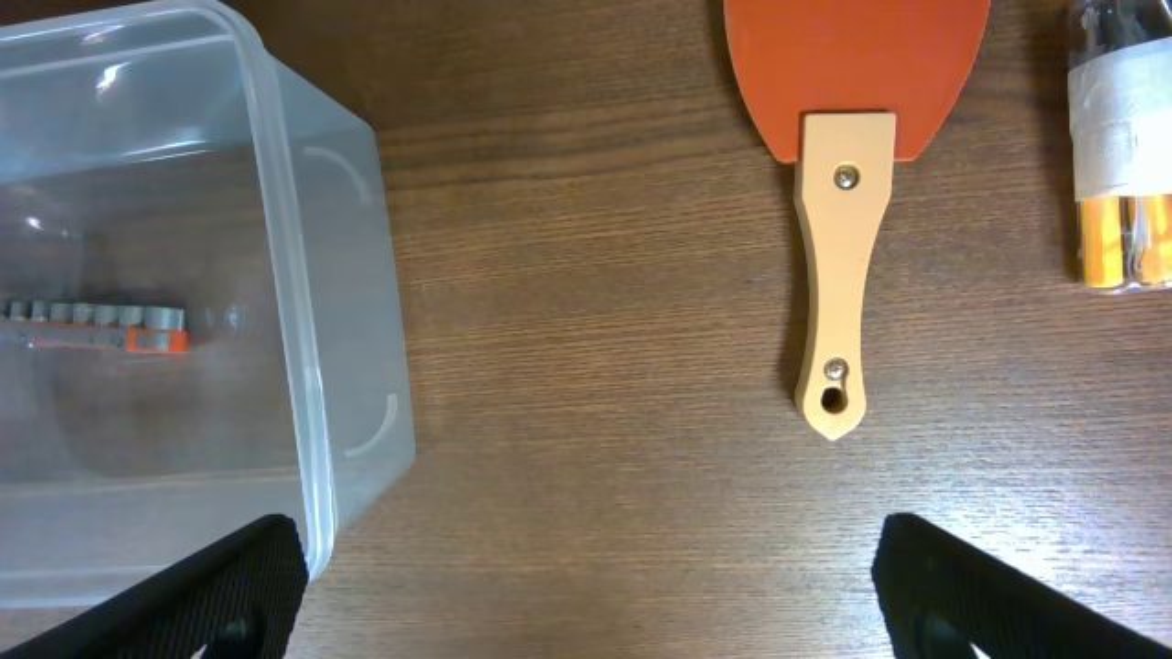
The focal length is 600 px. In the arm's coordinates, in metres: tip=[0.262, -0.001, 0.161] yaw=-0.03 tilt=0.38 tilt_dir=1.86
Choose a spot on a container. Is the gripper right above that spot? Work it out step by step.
Container: pixel (193, 202)
Spot straight below the gripper: (631, 380)
Gap right in the image ≈ -0.216 m
Gap up in the image ≈ 0.084 m
Image right, in the arm's axes = (cos(yaw), sin(yaw)) = (cos(-0.03), sin(-0.03)) = (1.000, -0.030)
Image up, in the arm's axes = (-sin(yaw), cos(yaw)) = (0.030, 1.000)
Move = gap right * image right + gap up * image up = -0.216 * (1.000, -0.030) + 0.084 * (0.030, 1.000) = (-0.213, 0.090) m
Goal = tip + move = (0.262, -0.001) + (-0.213, 0.090) = (0.049, 0.089) m
Distance to move = sqrt((-0.213)^2 + 0.090^2) = 0.231 m
Lined up (within 0.02 m)? 0.231 >= 0.02, so no
